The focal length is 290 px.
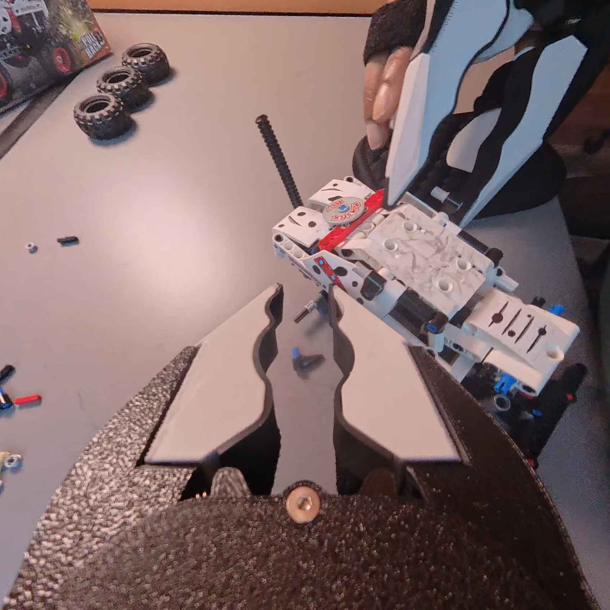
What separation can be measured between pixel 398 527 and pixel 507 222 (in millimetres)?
287

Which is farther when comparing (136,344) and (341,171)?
(341,171)

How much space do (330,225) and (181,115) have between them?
31.3 centimetres

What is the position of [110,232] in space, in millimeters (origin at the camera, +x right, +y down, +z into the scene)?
(-181, -66, 281)

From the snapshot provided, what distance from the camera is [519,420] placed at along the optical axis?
6.03 inches

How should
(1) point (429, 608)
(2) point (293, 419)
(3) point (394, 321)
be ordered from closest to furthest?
(1) point (429, 608) < (3) point (394, 321) < (2) point (293, 419)

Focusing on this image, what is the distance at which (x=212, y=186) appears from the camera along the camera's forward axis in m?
0.304

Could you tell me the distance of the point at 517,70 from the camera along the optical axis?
152 mm

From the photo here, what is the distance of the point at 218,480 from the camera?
57 mm

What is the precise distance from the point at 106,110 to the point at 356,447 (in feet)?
1.388

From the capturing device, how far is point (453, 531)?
0.151 ft

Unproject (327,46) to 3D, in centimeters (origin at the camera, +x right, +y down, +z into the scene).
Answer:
(3.2, -35.7, 42.6)

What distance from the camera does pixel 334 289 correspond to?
132 mm

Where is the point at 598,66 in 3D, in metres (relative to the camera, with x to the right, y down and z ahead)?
(0.146, -0.118, 0.149)

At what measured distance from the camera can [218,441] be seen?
0.066 meters

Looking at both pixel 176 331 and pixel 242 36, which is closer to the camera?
pixel 176 331

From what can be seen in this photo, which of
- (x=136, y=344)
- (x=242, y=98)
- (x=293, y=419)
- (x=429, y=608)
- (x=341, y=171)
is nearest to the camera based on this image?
(x=429, y=608)

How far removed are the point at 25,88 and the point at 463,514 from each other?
0.596m

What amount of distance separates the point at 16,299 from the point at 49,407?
0.110 m

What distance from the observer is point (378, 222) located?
0.519 ft

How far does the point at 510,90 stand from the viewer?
15.7cm

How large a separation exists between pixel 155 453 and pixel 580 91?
9.40 inches

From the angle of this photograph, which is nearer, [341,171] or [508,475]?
[508,475]
